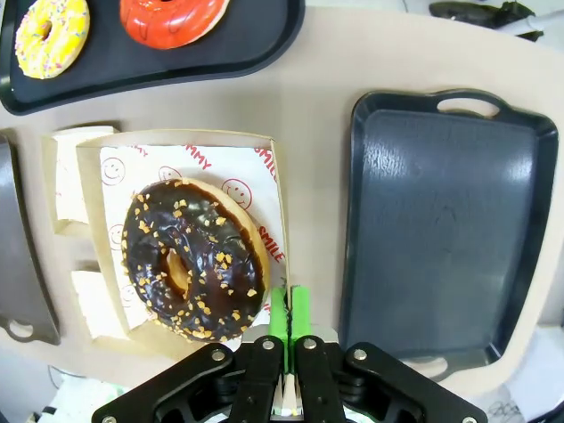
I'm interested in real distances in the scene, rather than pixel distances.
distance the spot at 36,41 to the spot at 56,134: 5.3 inches
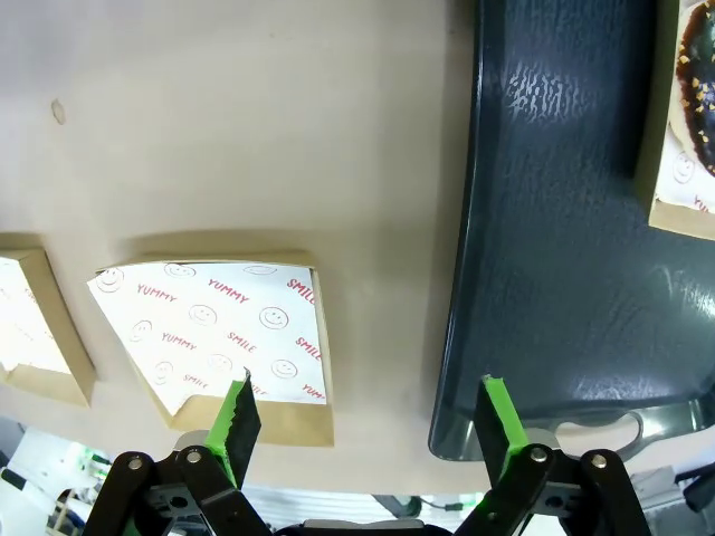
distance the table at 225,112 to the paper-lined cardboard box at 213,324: 5.1 inches
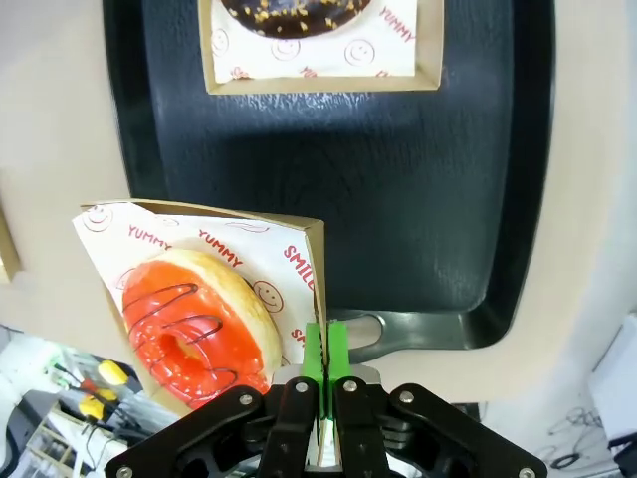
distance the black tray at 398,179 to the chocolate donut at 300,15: 4.8 inches
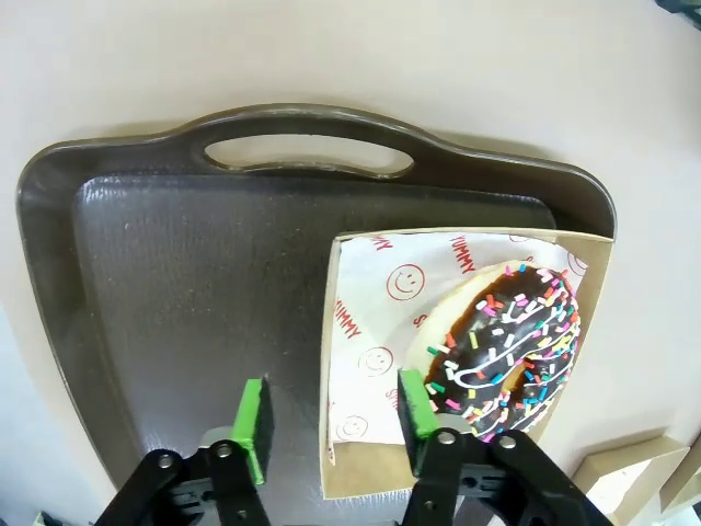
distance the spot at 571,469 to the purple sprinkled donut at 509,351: 9.0 inches
